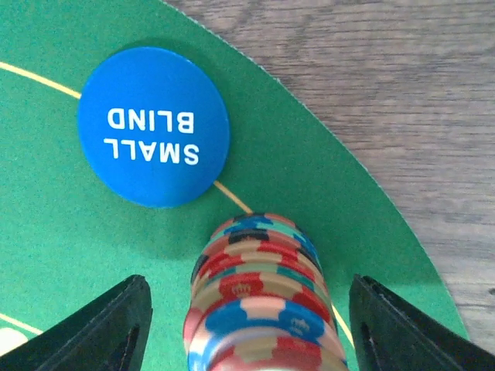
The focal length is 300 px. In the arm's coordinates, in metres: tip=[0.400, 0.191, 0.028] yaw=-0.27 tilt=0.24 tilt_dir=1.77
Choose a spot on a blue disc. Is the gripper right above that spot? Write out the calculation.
Blue disc: pixel (153, 116)
Spot straight below the gripper: (250, 294)
Error right in the picture ≈ -0.030 m
Error up in the picture ≈ 0.056 m
Picture right, in the arm's axes = (cos(yaw), sin(yaw)) = (cos(-0.27), sin(-0.27)) = (0.964, -0.267)
Picture up, in the arm's axes = (-sin(yaw), cos(yaw)) = (0.267, 0.964)
Move = error right × picture right + error up × picture up = -0.030 × (0.964, -0.267) + 0.056 × (0.267, 0.964) = (-0.014, 0.062) m
Goal = tip + move = (0.400, 0.191) + (-0.014, 0.062) = (0.386, 0.253) m
Distance to move = √((-0.014)² + 0.062²) = 0.064 m
Lined up (within 0.02 m)? 0.064 ≥ 0.02, so no
